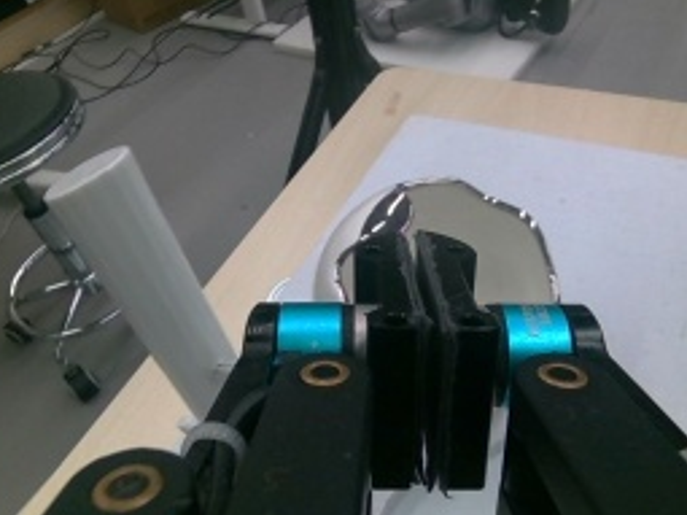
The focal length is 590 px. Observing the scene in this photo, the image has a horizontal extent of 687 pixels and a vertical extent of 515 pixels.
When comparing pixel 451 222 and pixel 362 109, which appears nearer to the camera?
pixel 451 222

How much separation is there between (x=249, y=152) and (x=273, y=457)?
1651 mm

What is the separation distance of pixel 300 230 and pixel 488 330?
1.413ft

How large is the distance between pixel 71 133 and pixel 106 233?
93.5cm

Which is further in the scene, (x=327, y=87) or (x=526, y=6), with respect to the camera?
(x=526, y=6)

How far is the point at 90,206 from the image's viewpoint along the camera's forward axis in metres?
0.122

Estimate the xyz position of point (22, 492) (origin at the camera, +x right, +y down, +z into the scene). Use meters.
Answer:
(-0.589, 0.432, 1.069)

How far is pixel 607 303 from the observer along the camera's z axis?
38.8 centimetres

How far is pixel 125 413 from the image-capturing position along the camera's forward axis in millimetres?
395

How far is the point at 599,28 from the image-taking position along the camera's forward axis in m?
1.858

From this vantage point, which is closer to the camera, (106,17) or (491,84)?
(491,84)

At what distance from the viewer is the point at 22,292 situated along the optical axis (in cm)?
137.9

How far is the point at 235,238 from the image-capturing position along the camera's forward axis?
142.2 cm

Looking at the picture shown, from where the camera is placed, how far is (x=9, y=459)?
111.8cm

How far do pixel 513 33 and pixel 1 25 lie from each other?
6.142 feet

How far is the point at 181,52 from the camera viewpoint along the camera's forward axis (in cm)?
215.0

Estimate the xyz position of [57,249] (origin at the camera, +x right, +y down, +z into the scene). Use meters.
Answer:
(-0.559, -0.015, 1.160)

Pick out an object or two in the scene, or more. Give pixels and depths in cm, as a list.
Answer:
- bowl (488,219): 33.9 cm
- post (144,279): 13.8 cm
